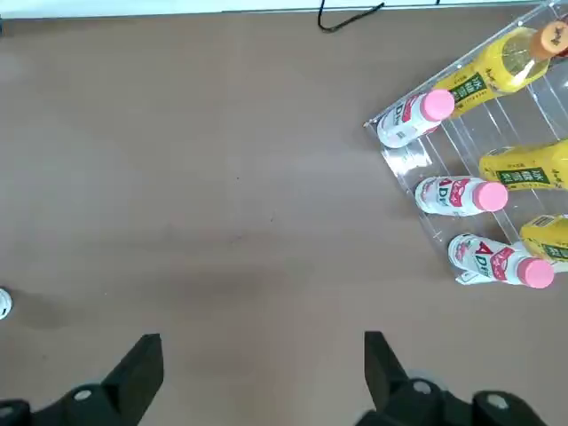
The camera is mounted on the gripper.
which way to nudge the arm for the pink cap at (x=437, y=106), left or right Right.
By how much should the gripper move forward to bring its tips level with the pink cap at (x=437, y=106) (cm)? 30.3 centimeters.
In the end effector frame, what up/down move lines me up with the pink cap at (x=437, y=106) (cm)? 16.0 centimeters up.
